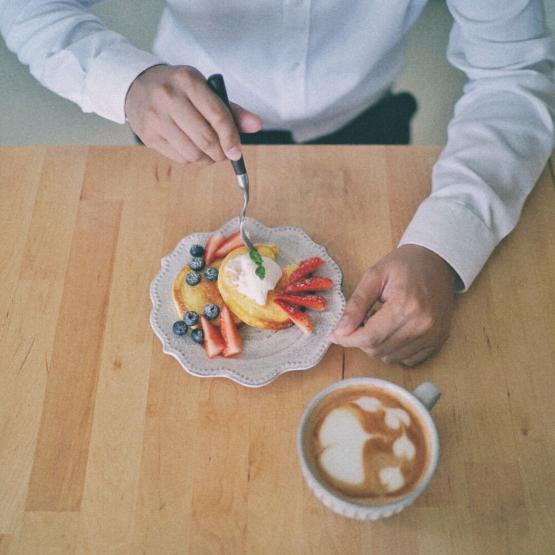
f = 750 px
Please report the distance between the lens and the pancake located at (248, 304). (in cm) 74.3 centimetres.
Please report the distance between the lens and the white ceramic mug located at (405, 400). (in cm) 63.4 centimetres.
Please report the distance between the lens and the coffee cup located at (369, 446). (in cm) 62.0 centimetres.
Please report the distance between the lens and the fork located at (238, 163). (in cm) 74.7 centimetres.
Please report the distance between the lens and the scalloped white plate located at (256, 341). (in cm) 74.1 centimetres.
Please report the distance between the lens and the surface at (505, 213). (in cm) 78.0 centimetres.
